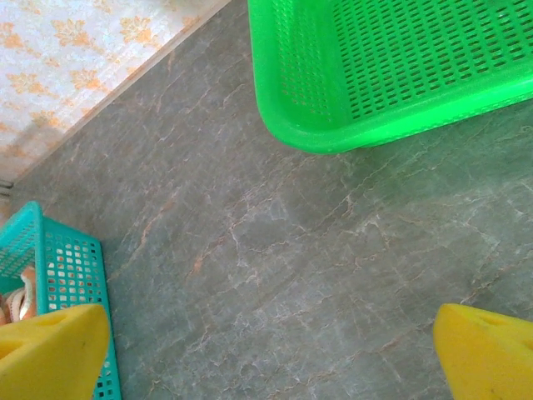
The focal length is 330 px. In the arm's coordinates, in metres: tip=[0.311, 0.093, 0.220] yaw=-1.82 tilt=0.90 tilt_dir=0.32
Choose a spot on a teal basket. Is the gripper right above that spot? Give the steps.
Teal basket: at (76, 267)
Where the gripper would land: (415, 299)
Error right in the picture ≈ -0.424 m
Error up in the picture ≈ 0.036 m
Picture right, in the arm's axes = (cos(yaw), sin(yaw)) = (cos(-1.82), sin(-1.82)) = (-0.247, -0.969)
Picture up, in the arm's axes = (-sin(yaw), cos(yaw)) = (0.969, -0.247)
Move = error right × picture right + error up × picture up = -0.424 × (-0.247, -0.969) + 0.036 × (0.969, -0.247) = (0.140, 0.402) m
Target = tip + move = (0.311, 0.093) + (0.140, 0.402) = (0.451, 0.495) m
Distance to move = √(0.140² + 0.402²) = 0.426 m
Lined up (within 0.02 m)? 0.426 ≥ 0.02, so no
